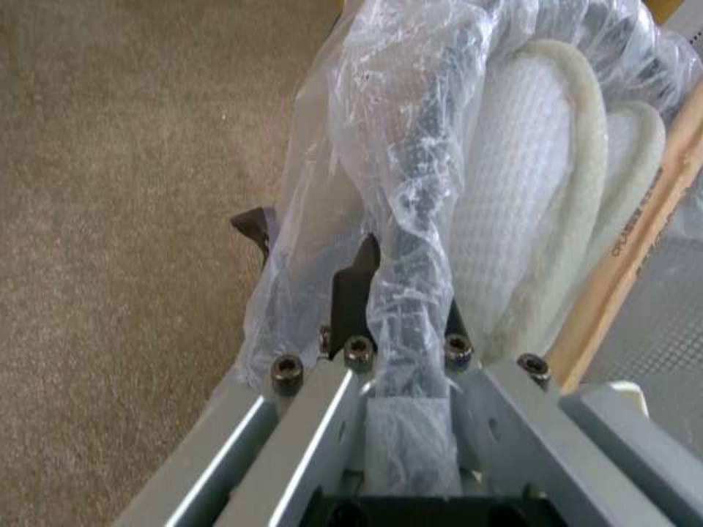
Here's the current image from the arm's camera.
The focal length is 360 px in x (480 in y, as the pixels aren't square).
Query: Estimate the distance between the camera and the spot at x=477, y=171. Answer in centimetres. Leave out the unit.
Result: 14.3
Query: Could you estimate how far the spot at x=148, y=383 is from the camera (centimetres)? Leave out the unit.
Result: 32.4
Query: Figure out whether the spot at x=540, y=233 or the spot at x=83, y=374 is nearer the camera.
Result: spot at x=540, y=233
